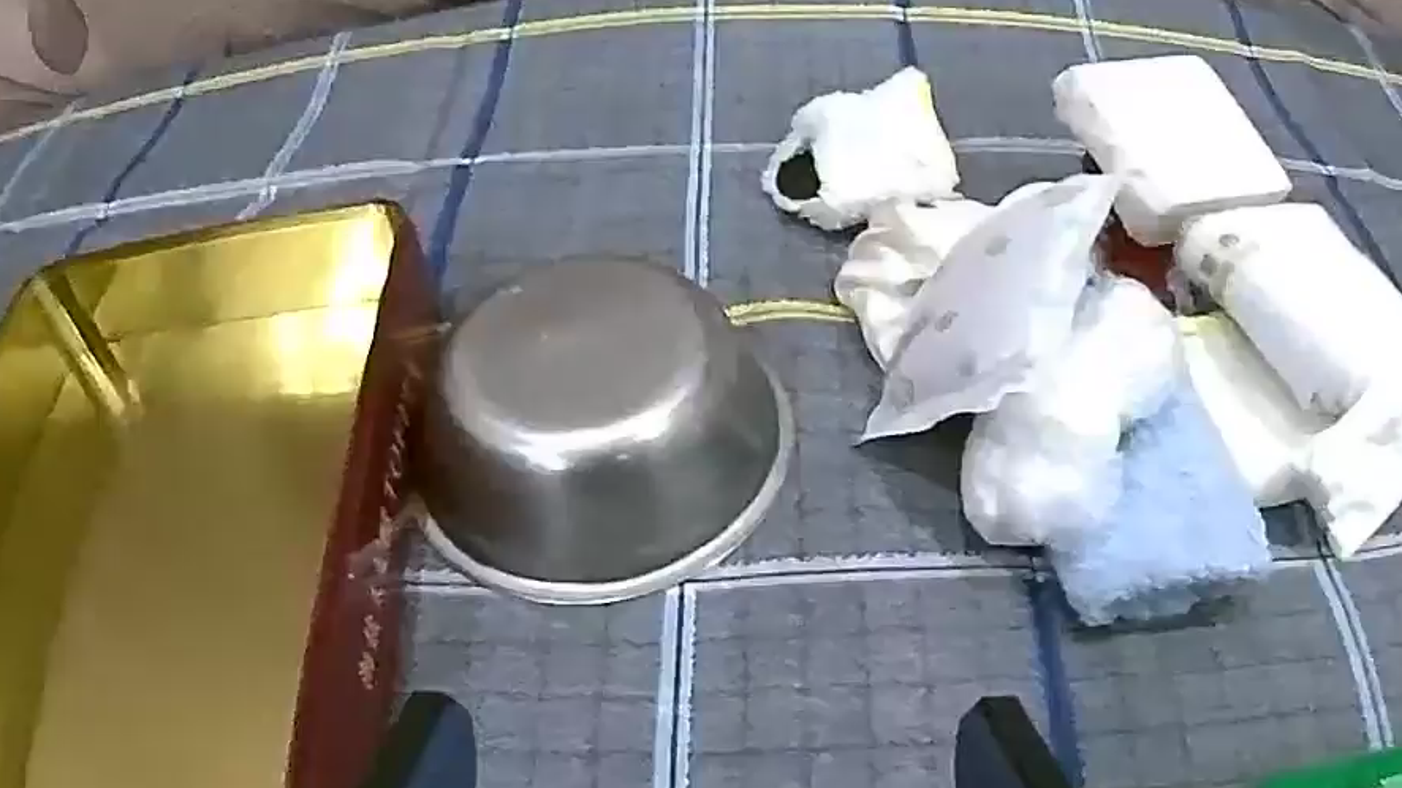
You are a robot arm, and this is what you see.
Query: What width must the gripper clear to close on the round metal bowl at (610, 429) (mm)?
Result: 113
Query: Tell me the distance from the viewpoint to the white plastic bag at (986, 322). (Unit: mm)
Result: 266
